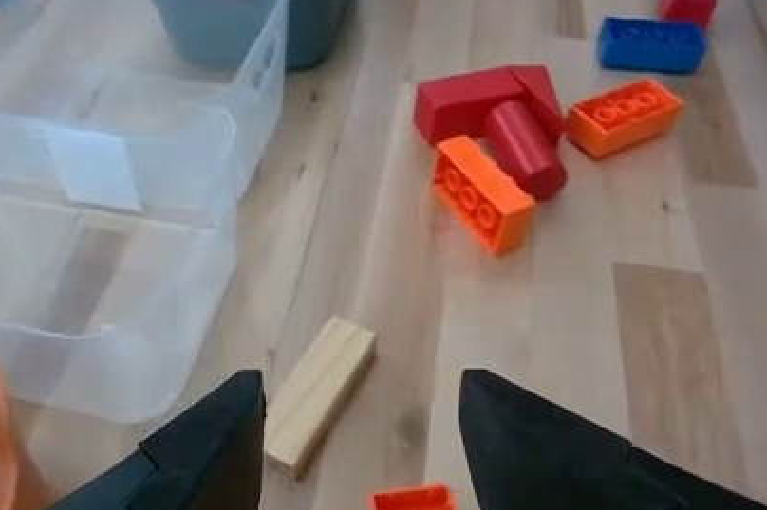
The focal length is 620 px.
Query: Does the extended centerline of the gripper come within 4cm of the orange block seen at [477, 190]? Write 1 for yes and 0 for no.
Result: 0
